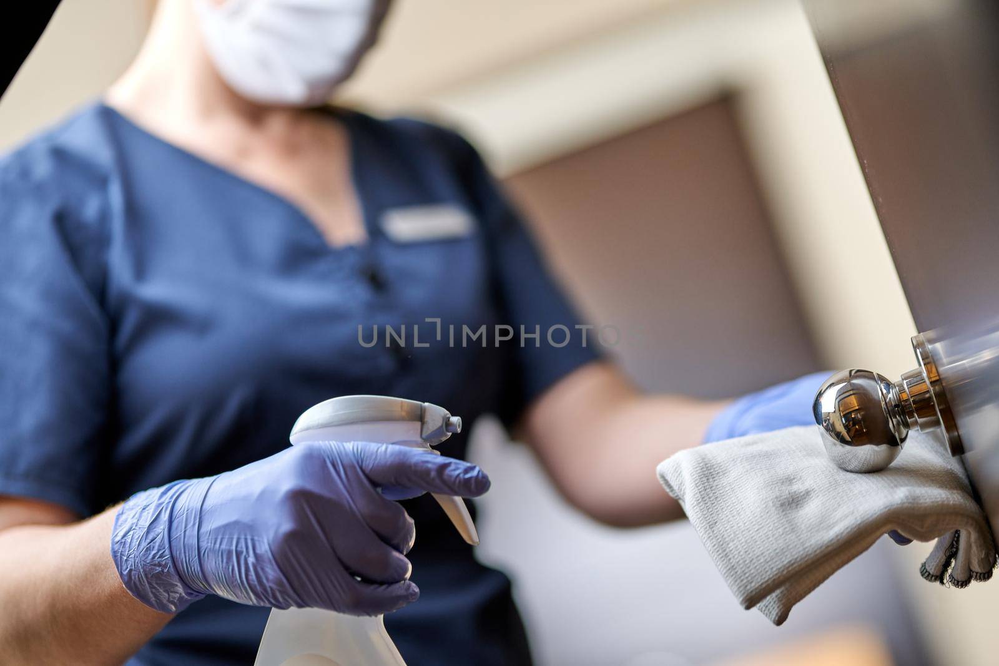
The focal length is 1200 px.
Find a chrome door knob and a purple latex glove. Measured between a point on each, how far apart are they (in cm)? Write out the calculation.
Chrome door knob: pixel (882, 414), depth ≈ 59.7 cm
Purple latex glove: pixel (285, 529), depth ≈ 57.8 cm
Difference in the image plane ≈ 29.8 cm
Depth difference = 59.7 − 57.8 = 1.9 cm
Total distance = √(difference in the image plane² + depth difference²) = √(29.8² + 1.9²) = 29.9 cm
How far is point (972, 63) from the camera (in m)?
0.494
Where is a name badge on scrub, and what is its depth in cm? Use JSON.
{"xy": [427, 223], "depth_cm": 87.8}
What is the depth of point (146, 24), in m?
0.820
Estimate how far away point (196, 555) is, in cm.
59.5
